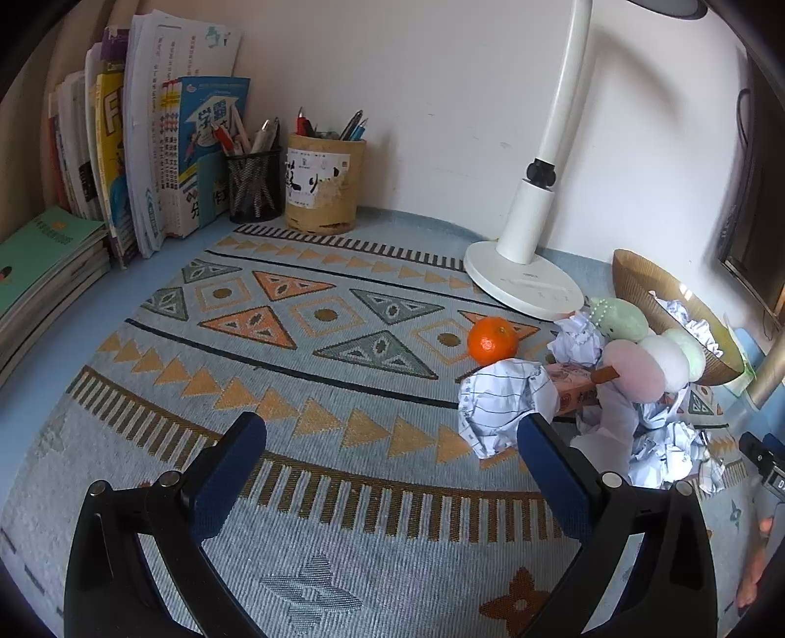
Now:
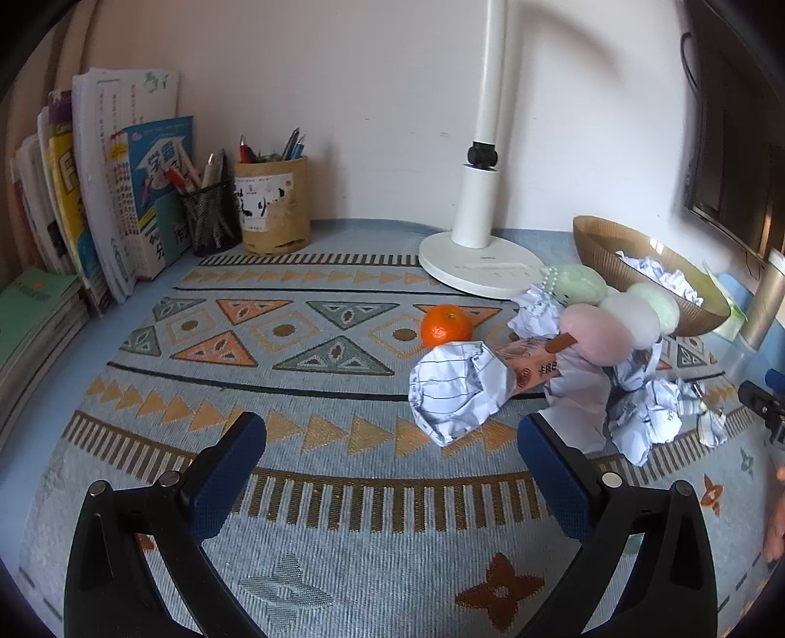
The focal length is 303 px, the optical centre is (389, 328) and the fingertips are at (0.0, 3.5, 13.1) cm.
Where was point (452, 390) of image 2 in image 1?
[505, 406]
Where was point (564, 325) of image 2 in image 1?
[608, 358]
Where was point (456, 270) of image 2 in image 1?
[501, 282]
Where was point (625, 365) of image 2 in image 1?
[651, 404]
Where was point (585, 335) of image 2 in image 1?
[627, 372]
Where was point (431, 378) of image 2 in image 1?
[486, 391]
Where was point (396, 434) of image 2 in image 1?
[438, 440]
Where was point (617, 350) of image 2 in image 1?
[652, 390]
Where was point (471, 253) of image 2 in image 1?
[514, 267]
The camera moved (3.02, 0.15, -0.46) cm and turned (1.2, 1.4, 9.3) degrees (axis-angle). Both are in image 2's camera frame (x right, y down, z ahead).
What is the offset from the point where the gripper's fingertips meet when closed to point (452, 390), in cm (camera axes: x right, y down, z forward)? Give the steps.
Match in image 1: (505, 406)
Lens distortion: too large to triangulate
Estimated depth ≈ 14.9 cm
Right of the camera ≈ 3.2 cm
Down from the camera ≈ 3.2 cm
From the fingertips = (right, down, depth) − fingertips = (3.2, 3.2, 14.9) − (0.0, 3.5, 13.1) = (3.2, -0.3, 1.8) cm
Is that point where the fingertips would close? no
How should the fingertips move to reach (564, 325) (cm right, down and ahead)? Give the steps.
Match in image 1: (608, 358)
Lens distortion: too large to triangulate
Estimated depth ≈ 16.1 cm
Right of the camera ≈ 10.6 cm
Down from the camera ≈ -0.2 cm
From the fingertips = (right, down, depth) − fingertips = (10.6, -0.2, 16.1) − (0.0, 3.5, 13.1) = (10.6, -3.7, 3.0) cm
Is that point where the fingertips would close? no
